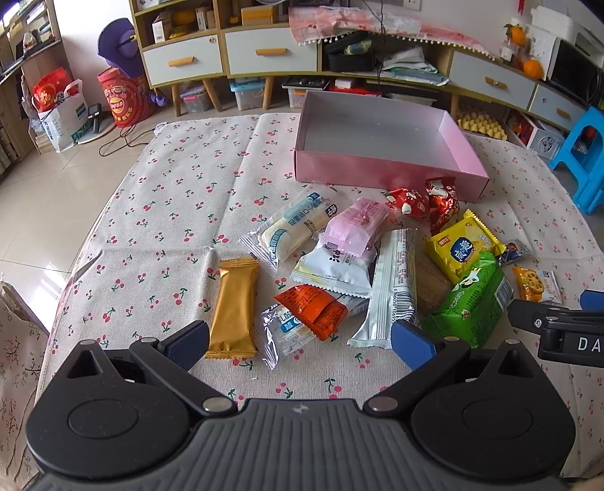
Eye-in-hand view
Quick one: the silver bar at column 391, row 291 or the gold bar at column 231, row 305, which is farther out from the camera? The gold bar.
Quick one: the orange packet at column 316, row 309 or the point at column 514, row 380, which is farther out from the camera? The orange packet at column 316, row 309.
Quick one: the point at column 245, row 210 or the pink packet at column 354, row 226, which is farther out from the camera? The point at column 245, row 210.
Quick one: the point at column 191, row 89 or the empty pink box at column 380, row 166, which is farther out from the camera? The point at column 191, row 89.
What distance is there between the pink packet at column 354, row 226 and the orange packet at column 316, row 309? 7.9 centimeters.
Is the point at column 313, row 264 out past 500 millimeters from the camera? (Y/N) N.
